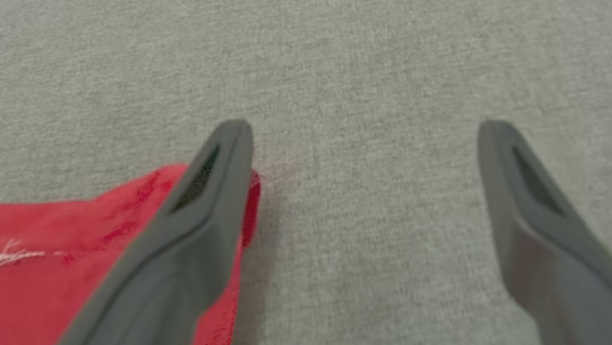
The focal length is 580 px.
**Question:** Please identify which of the point at (365, 175) and the point at (438, 33) is nearest the camera. Answer in a sentence.
**Answer:** Weighing the point at (365, 175) against the point at (438, 33) for camera distance, the nearer is the point at (365, 175).

**Question:** Estimate the distance between the camera and the point at (504, 64). Answer in a sentence.
**Answer:** The camera sees the point at (504, 64) at a depth of 0.196 m.

**Question:** distance camera the point at (99, 57)
Answer in a sentence.
**Answer:** The point at (99, 57) is at a depth of 0.259 m.

**Question:** Need the farther of the point at (501, 330) and the point at (514, 89) from the camera. Answer in a sentence.
**Answer:** When the point at (501, 330) and the point at (514, 89) are compared by camera distance, the farther is the point at (514, 89).

